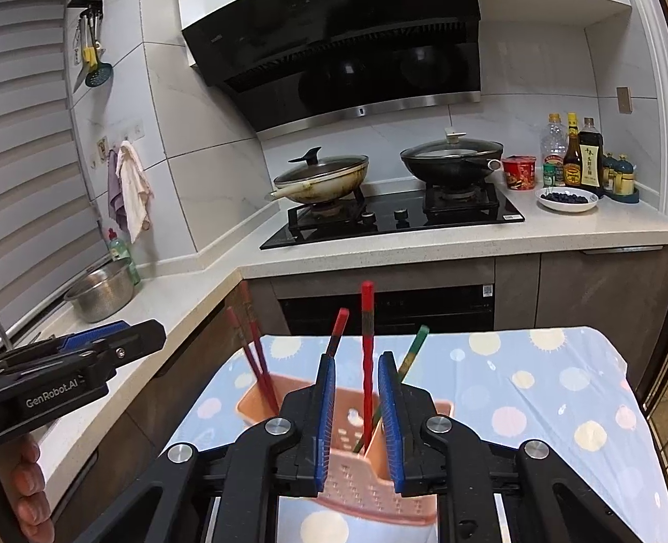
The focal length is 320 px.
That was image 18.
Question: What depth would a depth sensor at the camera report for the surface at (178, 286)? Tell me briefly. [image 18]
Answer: About 86.6 cm from the camera.

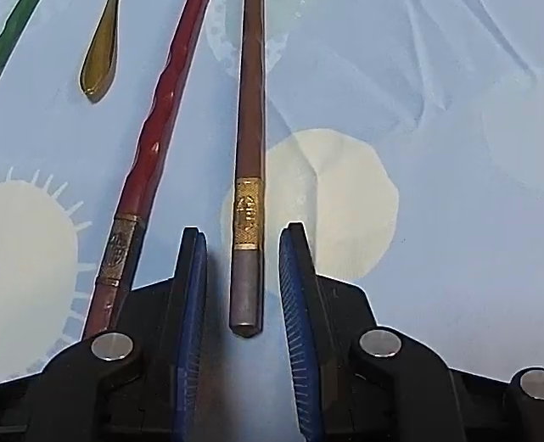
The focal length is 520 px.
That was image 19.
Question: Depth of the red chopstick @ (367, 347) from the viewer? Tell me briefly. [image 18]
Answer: Depth: 23.3 cm.

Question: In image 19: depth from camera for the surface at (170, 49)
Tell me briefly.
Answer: The depth is 16.3 cm.

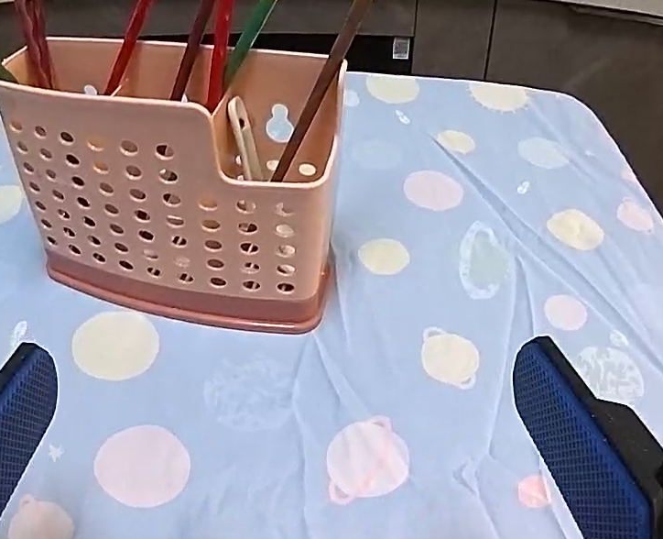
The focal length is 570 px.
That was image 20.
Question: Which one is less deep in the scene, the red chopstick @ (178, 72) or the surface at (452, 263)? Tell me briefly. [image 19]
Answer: That would be the surface at (452, 263).

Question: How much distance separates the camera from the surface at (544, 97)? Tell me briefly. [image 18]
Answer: About 90.7 cm.

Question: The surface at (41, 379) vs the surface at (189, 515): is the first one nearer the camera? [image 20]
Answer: yep

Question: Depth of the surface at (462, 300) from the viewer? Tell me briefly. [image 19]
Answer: Its depth is about 12.1 cm.

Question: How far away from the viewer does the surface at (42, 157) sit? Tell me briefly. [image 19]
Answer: Looks like 15.3 cm.

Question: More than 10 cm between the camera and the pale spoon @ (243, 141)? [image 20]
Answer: yep

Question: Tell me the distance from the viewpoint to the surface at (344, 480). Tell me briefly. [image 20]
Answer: It's roughly 26.8 cm from the lens.

